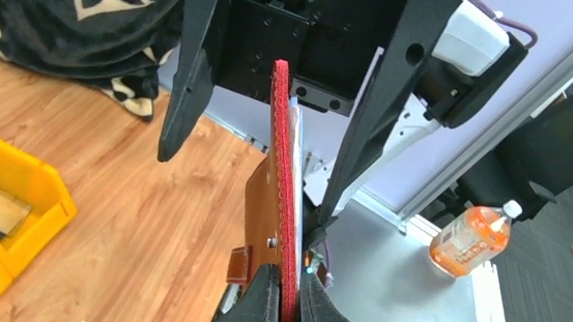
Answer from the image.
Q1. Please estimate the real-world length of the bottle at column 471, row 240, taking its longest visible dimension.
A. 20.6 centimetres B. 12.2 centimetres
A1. A

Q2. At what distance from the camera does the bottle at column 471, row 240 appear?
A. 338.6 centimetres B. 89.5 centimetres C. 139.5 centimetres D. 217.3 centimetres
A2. B

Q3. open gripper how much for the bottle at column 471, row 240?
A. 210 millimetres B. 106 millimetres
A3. B

